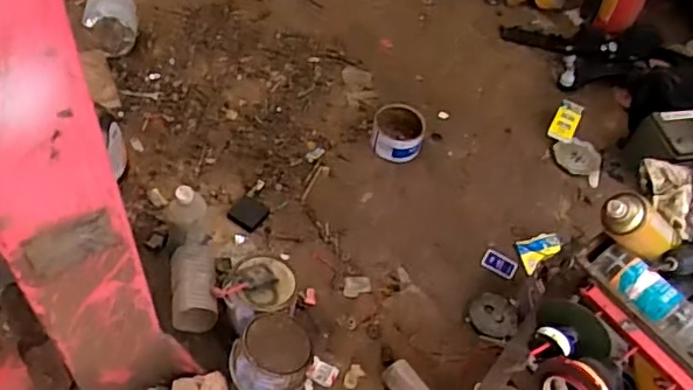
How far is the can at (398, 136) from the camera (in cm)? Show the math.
Endpoints: (398, 103), (398, 163)
Real size ≈ 17.6 cm
Size in the image = 163 - 103 = 60 px
Focal length ≈ 660 px
Depth = focal length * real size / size in the image = 660 * 17.6 / 60 = 193.6 cm
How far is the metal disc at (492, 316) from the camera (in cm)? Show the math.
Endpoints: (467, 316), (518, 316)
Real size ≈ 12.8 cm
Size in the image = 518 - 467 = 51 px
Depth = focal length * real size / size in the image = 660 * 12.8 / 51 = 165.6 cm
